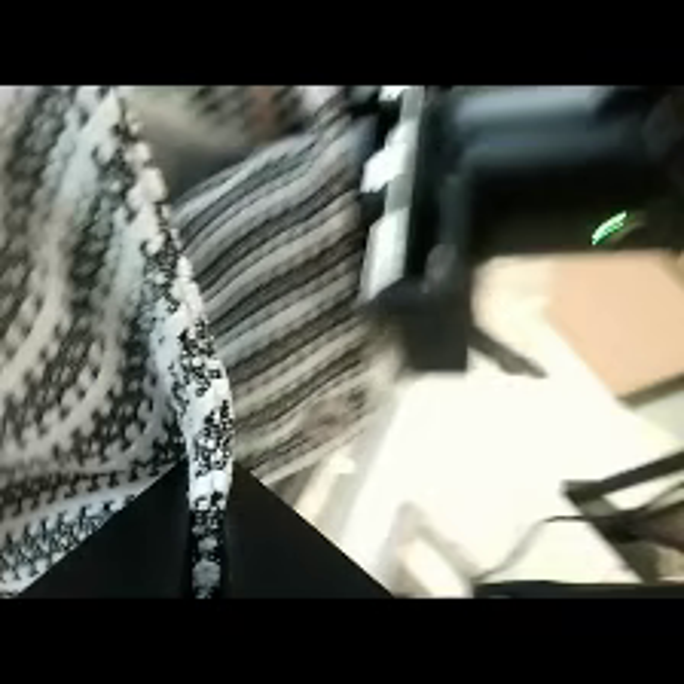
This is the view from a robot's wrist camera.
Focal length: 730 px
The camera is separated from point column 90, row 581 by 0.10m.
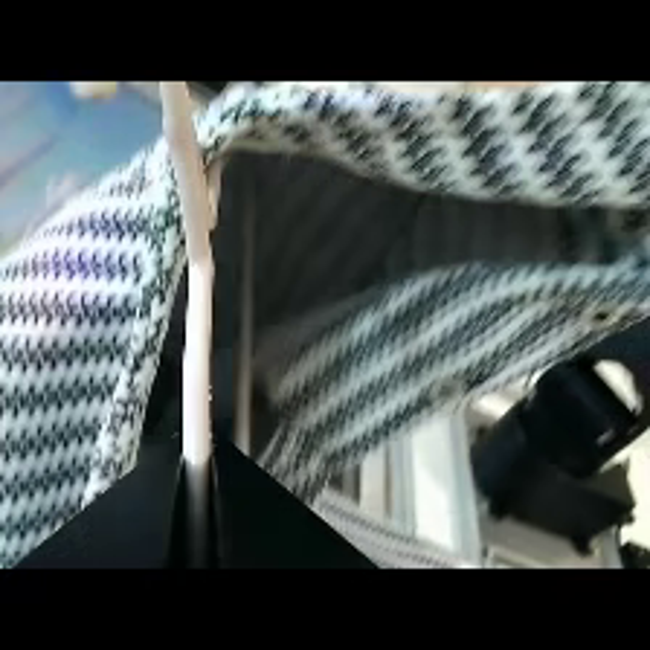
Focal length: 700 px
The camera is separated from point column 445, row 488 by 0.58m.
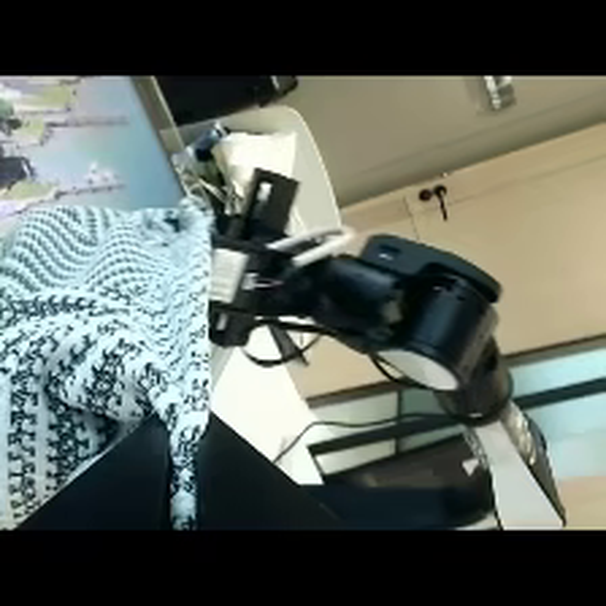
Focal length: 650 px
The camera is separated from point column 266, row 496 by 0.11m.
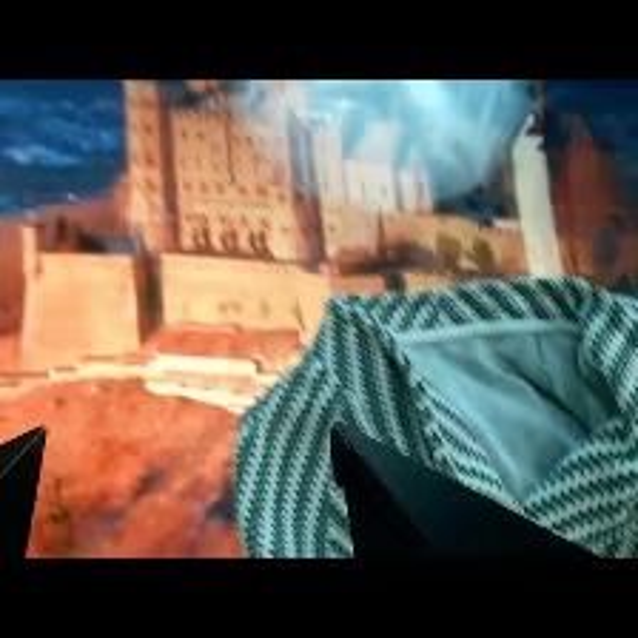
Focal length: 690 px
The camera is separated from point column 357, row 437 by 0.15m.
